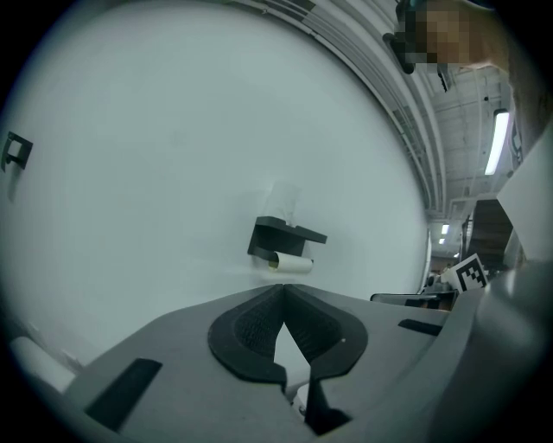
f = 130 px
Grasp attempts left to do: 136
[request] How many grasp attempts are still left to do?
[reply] There are 136 grasp attempts left to do.
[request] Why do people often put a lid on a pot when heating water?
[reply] A lid traps heat and steam, so the water boils faster.
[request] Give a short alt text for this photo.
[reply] Fisheye view of a gripper facing a black bracket
[request] depth from camera for the holder @ (282, 236)
[m]
[reply] 0.357 m
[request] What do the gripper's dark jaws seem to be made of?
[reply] They seem to be made of black plastic or rubber.
[request] What is the depth value of the spot at pixel (238, 229)? [m]
[reply] 0.304 m
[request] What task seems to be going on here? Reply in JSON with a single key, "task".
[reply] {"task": "moving a gripper toward a black bracket on a white surface"}
